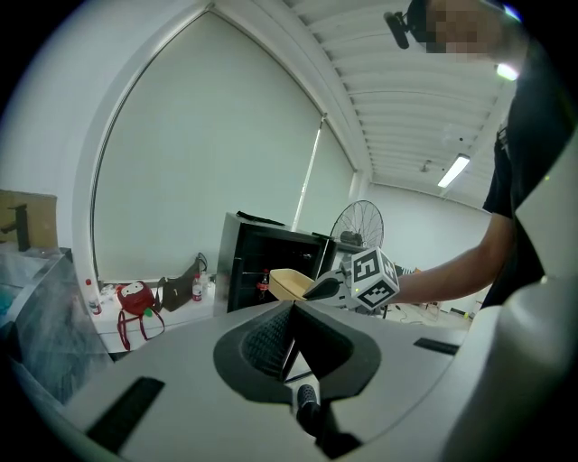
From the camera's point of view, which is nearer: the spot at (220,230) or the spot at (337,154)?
The spot at (220,230)

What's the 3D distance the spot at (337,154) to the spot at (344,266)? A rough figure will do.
Roughly 2518 millimeters

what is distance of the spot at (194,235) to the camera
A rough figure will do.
Roughly 854 millimeters

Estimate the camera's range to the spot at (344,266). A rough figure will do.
Roughly 272 millimeters

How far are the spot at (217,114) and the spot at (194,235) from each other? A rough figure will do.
Roughly 895 millimeters

